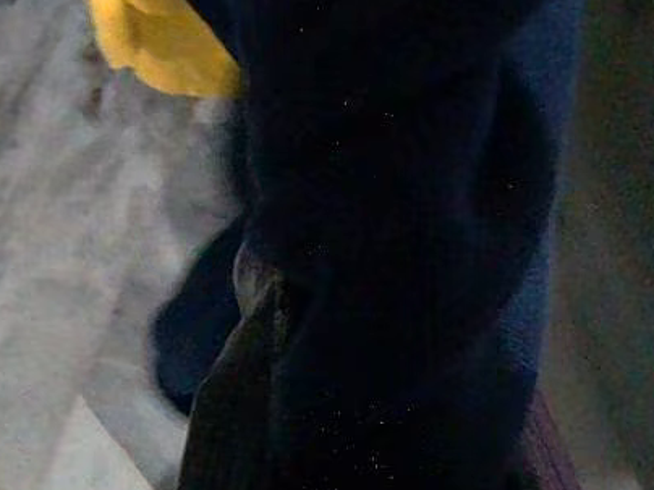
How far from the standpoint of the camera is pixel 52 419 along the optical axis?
73.9cm

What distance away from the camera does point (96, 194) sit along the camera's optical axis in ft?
2.828

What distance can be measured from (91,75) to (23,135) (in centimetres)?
13.3

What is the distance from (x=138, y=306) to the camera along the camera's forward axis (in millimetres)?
793

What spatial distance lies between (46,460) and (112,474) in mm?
79

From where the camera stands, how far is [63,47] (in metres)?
0.978

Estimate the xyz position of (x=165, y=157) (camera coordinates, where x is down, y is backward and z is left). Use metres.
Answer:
(-0.119, -0.884, 0.220)

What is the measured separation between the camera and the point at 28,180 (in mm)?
876

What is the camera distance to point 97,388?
2.469ft

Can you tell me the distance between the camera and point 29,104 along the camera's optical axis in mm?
932

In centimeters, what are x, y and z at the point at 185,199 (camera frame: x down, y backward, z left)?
(-5.9, -85.5, 18.7)

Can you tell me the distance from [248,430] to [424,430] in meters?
0.016

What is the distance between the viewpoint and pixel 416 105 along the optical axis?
5.8 cm

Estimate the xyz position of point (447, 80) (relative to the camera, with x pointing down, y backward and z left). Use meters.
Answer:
(-0.014, -0.057, -0.010)

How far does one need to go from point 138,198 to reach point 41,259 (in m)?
0.146

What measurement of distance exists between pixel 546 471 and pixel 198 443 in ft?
0.106

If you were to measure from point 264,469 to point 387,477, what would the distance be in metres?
0.011

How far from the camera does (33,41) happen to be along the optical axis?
0.987 meters
